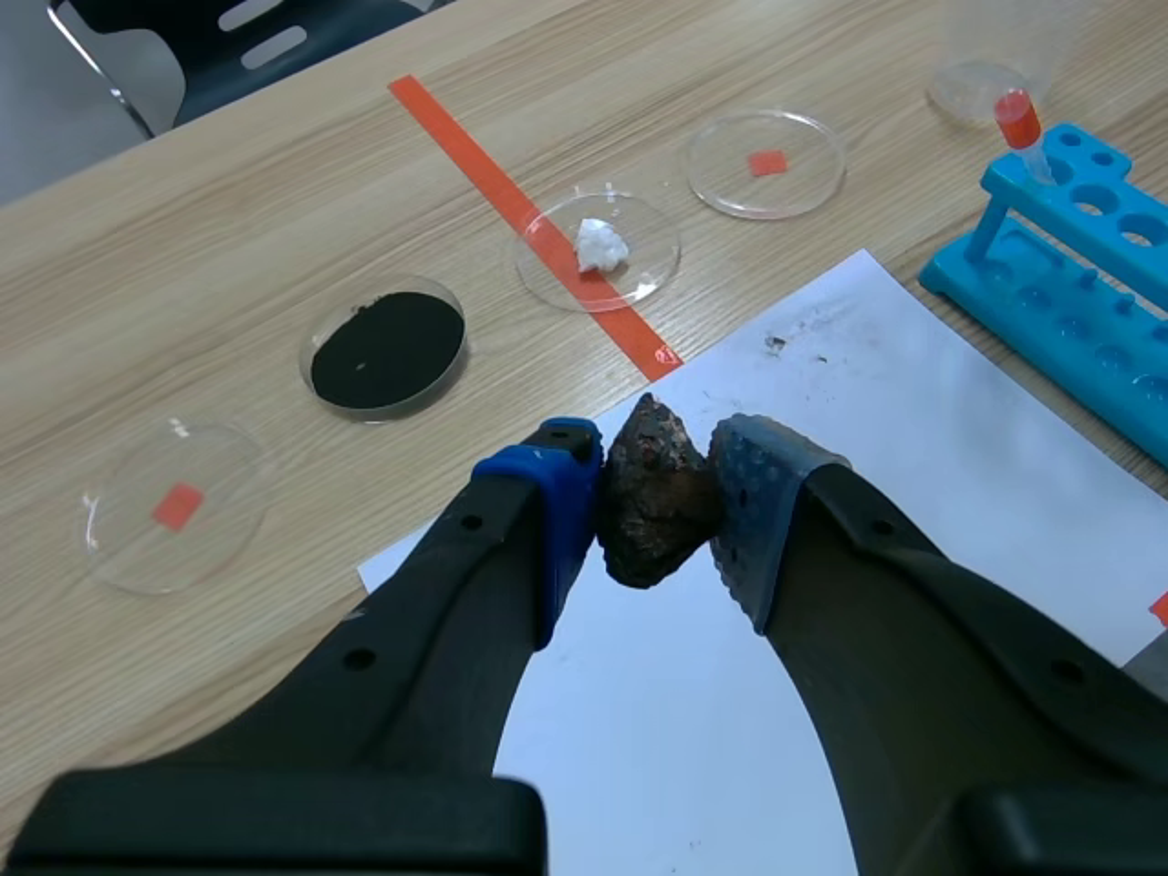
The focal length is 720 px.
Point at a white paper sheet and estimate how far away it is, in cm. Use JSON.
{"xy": [663, 738], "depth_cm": 26.9}
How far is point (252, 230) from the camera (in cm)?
43.7
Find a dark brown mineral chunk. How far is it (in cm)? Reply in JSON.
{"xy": [659, 488], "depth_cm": 14.2}
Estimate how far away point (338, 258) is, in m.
0.417
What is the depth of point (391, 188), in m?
0.444
